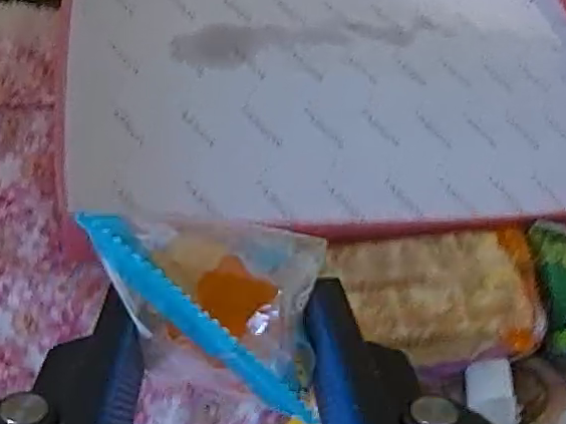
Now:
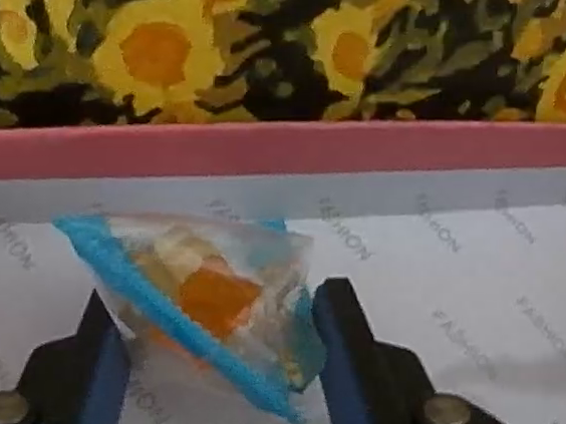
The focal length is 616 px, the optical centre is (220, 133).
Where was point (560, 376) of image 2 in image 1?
[394, 38]
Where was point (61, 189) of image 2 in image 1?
out of view
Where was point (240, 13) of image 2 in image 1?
out of view
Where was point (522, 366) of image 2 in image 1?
[370, 29]
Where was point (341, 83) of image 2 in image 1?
out of view
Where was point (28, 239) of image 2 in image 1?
out of view
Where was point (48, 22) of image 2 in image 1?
out of view
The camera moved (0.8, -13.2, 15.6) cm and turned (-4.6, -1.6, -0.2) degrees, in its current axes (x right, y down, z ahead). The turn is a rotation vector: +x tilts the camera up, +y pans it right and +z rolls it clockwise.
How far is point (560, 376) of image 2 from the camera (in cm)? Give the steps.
In image 1: (394, 38)
Lens distortion: too large to triangulate
Depth by eye: about 13.2 cm
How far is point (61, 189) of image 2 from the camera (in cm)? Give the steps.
In image 1: out of view, so can't triangulate
Depth by eye: about 12.4 cm
